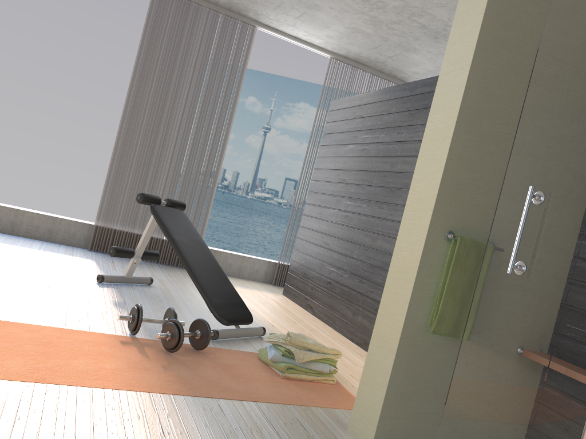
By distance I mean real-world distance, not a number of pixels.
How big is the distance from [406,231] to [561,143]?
0.77 meters

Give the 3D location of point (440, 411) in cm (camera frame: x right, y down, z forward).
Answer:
(66, 86, 226)

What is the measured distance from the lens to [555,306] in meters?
1.54

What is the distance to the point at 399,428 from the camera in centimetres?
218

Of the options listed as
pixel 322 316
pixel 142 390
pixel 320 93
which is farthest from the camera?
pixel 320 93

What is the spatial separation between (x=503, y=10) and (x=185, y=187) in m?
3.86

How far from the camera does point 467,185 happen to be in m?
2.17

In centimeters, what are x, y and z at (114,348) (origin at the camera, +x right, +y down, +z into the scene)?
(-89, 65, 254)

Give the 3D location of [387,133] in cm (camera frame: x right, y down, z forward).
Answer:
(79, -72, 426)

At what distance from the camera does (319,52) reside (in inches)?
228

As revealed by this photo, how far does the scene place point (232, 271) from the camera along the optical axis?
227 inches

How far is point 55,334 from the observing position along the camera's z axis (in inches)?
99.7

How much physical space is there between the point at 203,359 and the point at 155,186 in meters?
2.93

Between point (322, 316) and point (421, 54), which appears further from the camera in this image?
point (421, 54)

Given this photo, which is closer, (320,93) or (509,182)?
(509,182)

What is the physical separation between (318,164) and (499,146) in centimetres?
321

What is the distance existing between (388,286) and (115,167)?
369cm

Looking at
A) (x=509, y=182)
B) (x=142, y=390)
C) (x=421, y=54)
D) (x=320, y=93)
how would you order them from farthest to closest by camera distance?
(x=320, y=93) > (x=421, y=54) > (x=142, y=390) > (x=509, y=182)

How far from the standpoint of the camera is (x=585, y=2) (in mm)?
1692

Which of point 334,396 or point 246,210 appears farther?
point 246,210

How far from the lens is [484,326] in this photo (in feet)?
5.80

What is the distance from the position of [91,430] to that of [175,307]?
199 cm

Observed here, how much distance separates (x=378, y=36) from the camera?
498 centimetres
